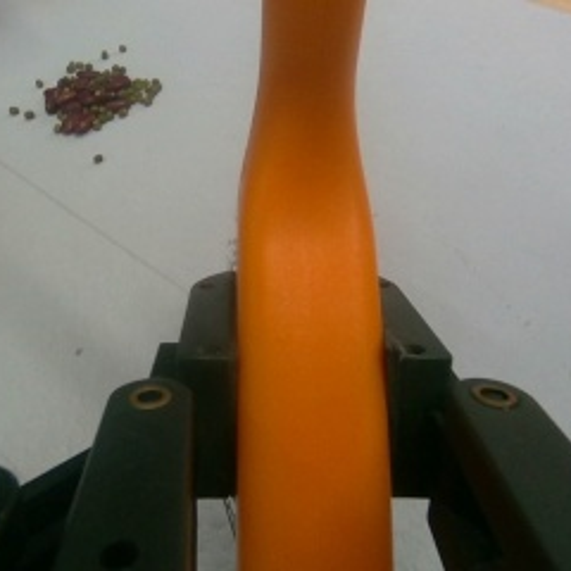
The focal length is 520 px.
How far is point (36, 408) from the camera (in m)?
0.194
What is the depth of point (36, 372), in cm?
20.2
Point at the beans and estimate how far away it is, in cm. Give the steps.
Position in the image: (89, 98)
Edge pixels: (46, 98), (153, 98)
Span in pixels = 153 - 46 = 107 px
Actual span ≈ 6.2 cm
Distance from the camera = focal length × actual span / span in pixels = 520 × 6.2 / 107 = 30.1 cm
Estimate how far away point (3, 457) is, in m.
0.183
